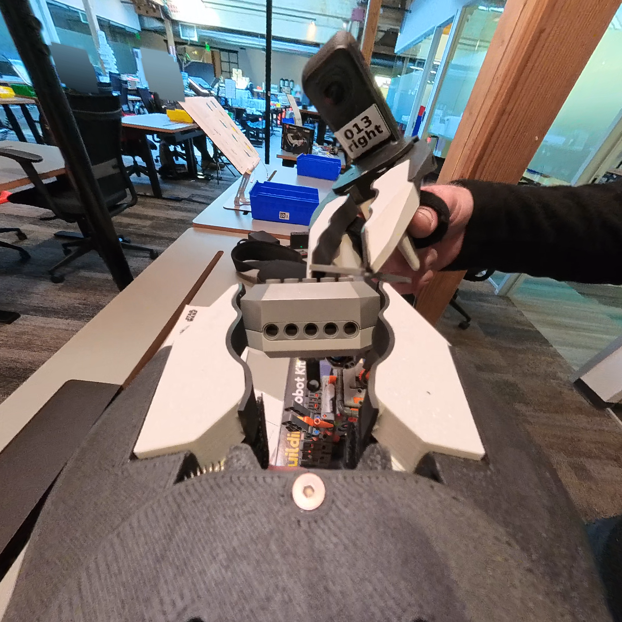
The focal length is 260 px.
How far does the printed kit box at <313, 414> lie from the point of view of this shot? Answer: around 31.2 cm
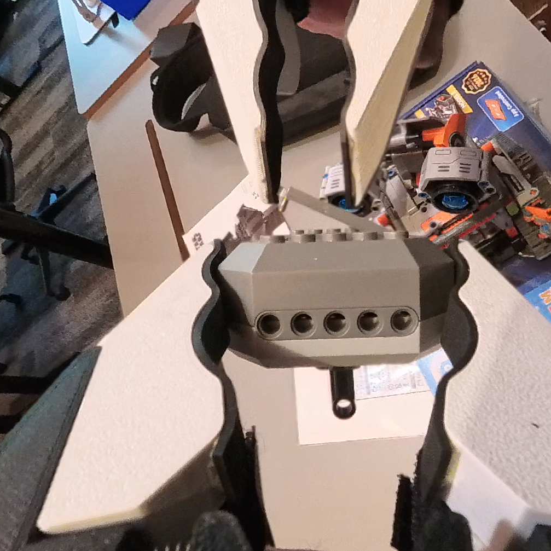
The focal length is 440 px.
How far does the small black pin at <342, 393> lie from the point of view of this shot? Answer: around 12.8 cm
